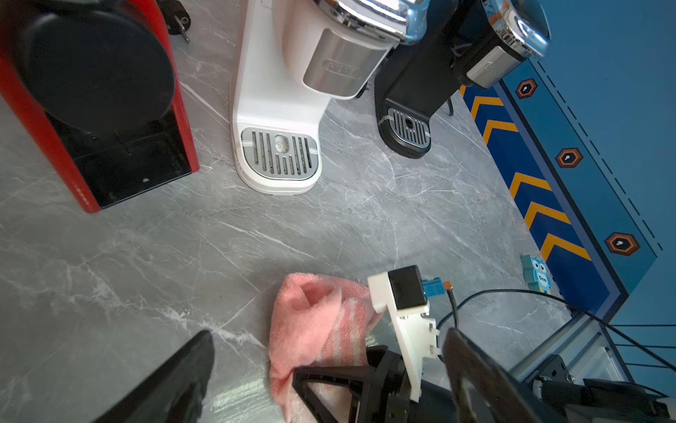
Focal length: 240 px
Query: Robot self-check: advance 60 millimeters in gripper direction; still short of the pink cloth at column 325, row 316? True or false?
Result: True.
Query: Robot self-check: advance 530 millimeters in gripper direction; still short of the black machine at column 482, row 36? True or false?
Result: False.
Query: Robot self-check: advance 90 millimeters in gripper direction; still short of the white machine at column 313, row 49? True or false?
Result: True.
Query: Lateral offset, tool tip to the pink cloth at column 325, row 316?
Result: 6 millimeters to the left.
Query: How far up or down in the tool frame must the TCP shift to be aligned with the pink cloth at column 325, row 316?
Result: 104 millimeters down.
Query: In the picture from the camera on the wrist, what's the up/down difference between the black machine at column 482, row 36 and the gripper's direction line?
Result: 135 millimeters up.
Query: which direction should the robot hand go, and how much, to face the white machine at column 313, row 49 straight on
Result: 12 millimeters to the left, then 106 millimeters up.
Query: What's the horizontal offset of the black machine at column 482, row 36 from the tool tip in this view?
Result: 195 millimeters to the right.
